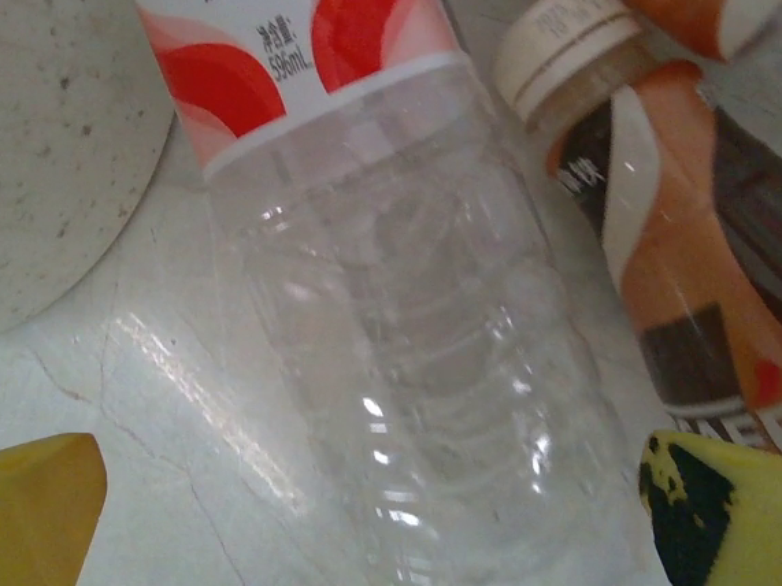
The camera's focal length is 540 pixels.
to point at the brown-and-orange bottle at pixel (x=697, y=243) how must the gripper move in left right and up down
In inches, please. Answer in a sentence. Answer: Jog 2.4 in right and 1.2 in up.
I want to point straight at the red label at pixel (x=371, y=18). In my camera view, up or down? Answer in a sentence. Answer: I'd say up.
Estimate depth: the red label at pixel (x=371, y=18). In inches, please. Answer in a sentence. Answer: It's roughly 3.6 in from the lens.
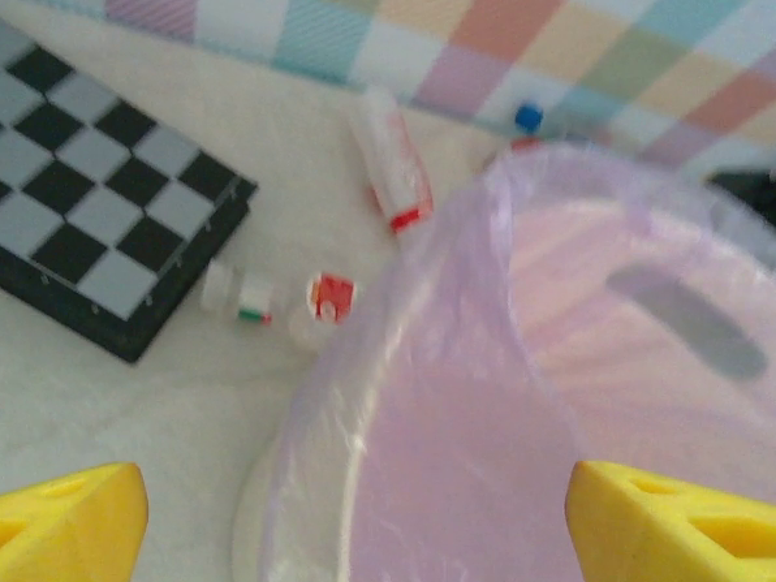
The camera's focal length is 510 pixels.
Estimate depth: the longer red-labelled bottle at pixel (x=386, y=164). In inches, please. Answer in a sentence. Answer: It's roughly 19.8 in from the lens.
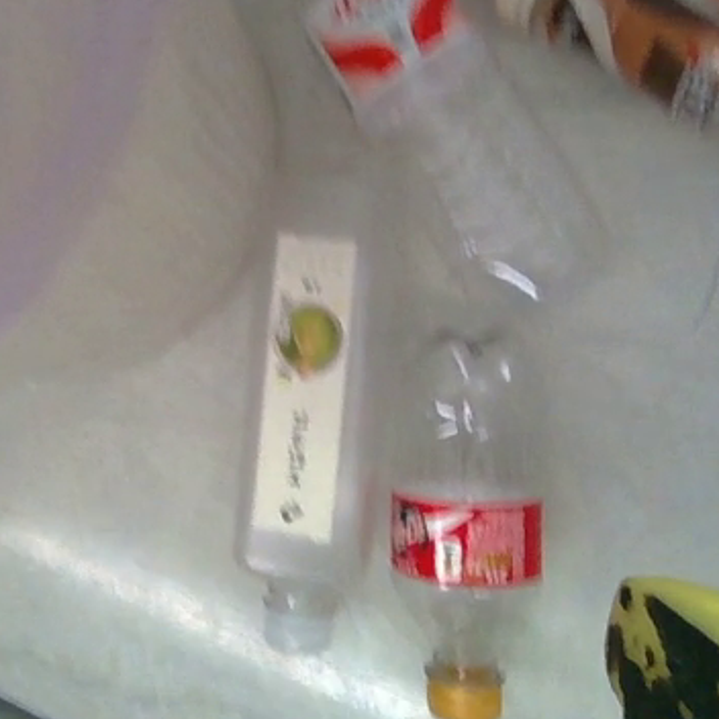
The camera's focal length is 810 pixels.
Estimate depth: the orange cap at pixel (x=464, y=699). In inches, please. Answer in a sentence. Answer: It's roughly 12.6 in from the lens.
